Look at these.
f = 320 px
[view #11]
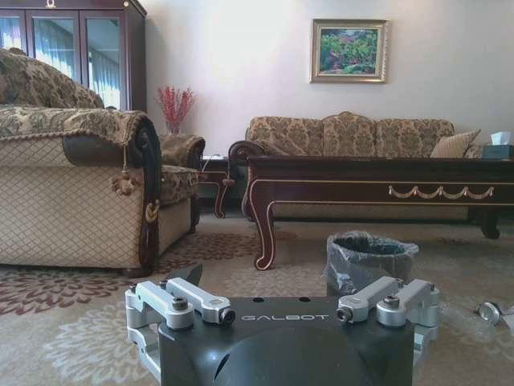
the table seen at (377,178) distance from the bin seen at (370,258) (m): 0.7
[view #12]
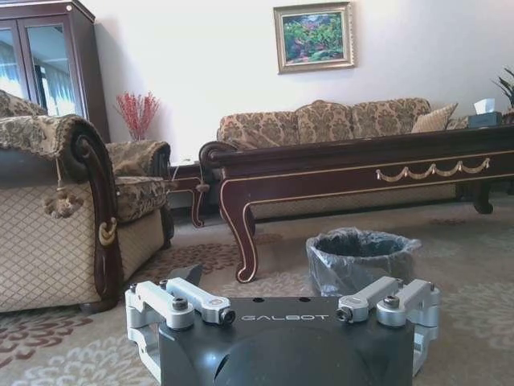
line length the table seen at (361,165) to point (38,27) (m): 3.1
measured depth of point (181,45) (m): 3.2
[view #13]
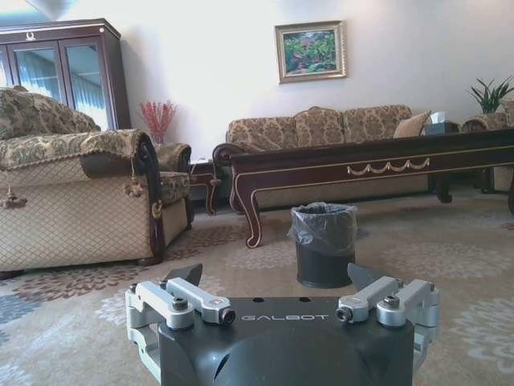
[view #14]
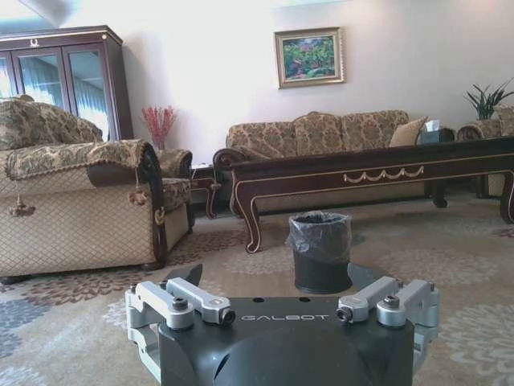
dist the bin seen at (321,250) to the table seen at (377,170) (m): 0.8
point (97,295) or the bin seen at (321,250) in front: bin seen at (321,250)
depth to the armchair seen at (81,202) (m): 1.5
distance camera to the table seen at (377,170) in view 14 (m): 1.7
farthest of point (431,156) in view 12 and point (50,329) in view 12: point (431,156) in view 12
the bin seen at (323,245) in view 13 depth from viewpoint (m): 1.1
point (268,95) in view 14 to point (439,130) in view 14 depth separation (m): 1.7
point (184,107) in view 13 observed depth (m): 3.7
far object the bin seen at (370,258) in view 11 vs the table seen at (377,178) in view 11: table
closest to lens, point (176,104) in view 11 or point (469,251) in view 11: point (469,251) in view 11
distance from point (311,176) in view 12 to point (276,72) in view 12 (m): 2.3
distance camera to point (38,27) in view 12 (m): 2.7
